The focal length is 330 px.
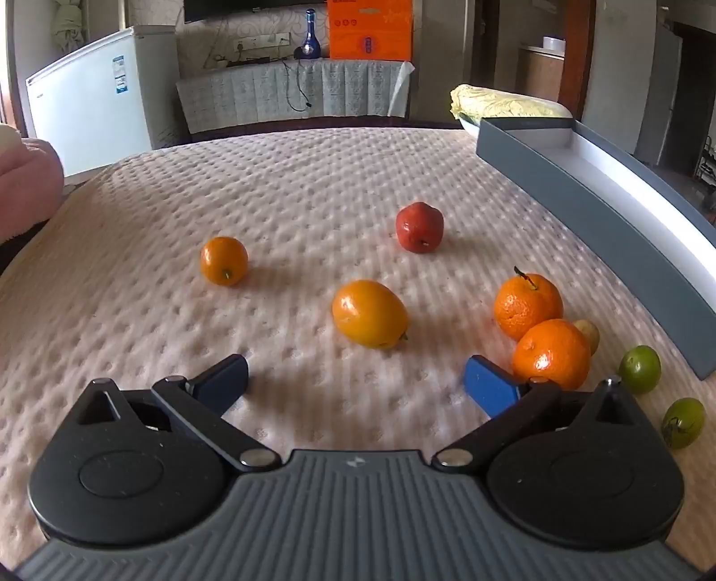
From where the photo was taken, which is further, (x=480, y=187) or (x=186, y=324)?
(x=480, y=187)

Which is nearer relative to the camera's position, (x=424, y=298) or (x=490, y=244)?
(x=424, y=298)

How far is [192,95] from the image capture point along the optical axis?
1.40 m

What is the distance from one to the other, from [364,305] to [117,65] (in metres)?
1.76

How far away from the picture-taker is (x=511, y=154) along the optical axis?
26.7 centimetres

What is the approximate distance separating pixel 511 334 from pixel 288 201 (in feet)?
0.71

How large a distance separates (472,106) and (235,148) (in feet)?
1.17

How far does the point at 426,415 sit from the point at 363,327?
50 millimetres

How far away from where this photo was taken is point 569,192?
21.9 cm

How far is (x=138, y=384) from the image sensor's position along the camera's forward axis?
0.468 feet

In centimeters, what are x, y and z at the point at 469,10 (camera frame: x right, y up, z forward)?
(68.9, 166.7, 146.4)

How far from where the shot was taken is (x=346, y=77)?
1.43m

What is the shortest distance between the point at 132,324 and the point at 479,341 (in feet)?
0.68

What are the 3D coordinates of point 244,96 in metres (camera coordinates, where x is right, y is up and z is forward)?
(-0.575, 0.940, 1.449)

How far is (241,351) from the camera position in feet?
0.54

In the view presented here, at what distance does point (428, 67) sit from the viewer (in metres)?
1.72

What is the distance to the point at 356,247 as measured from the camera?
23.5 centimetres

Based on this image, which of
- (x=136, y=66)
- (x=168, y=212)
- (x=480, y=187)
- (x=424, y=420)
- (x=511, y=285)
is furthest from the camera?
(x=136, y=66)

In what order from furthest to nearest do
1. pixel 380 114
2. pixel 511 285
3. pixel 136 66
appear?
1. pixel 380 114
2. pixel 136 66
3. pixel 511 285

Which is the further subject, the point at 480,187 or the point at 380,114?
the point at 380,114

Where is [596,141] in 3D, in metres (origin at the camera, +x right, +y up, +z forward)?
(0.294, 0.172, 0.308)

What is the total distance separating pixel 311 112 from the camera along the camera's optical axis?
5.056ft

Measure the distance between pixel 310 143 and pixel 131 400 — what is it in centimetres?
40.1
